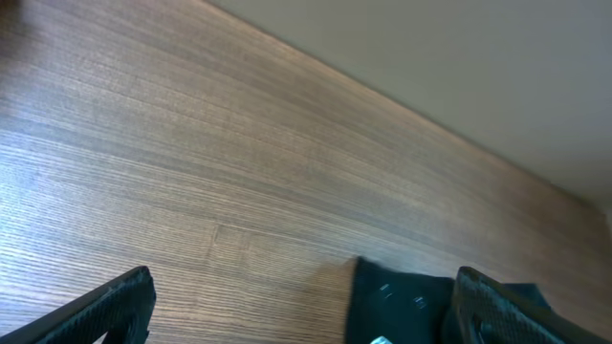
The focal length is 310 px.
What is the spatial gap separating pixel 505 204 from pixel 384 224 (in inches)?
12.56

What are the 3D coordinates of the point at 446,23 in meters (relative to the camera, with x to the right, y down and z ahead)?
(0.173, -0.185, 0.382)

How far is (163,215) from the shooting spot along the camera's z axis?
308mm

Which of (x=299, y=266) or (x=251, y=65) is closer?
(x=299, y=266)

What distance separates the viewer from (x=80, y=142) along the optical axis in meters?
0.293

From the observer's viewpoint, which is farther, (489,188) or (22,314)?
(489,188)

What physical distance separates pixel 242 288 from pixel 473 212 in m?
0.426

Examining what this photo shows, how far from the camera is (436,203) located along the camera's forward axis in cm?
50.4

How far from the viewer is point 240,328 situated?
30.8cm

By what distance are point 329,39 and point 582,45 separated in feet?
1.030

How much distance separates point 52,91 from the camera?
0.970 feet

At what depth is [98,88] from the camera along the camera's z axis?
1.038 feet

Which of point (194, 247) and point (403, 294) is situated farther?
point (403, 294)

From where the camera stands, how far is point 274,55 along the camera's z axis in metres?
0.440

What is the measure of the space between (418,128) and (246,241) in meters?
0.366

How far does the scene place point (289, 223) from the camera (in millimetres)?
370

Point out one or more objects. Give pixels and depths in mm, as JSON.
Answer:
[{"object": "black garment", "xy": [402, 306], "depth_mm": 354}]

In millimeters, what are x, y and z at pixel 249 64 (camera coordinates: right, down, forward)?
(-77, -145, 414)
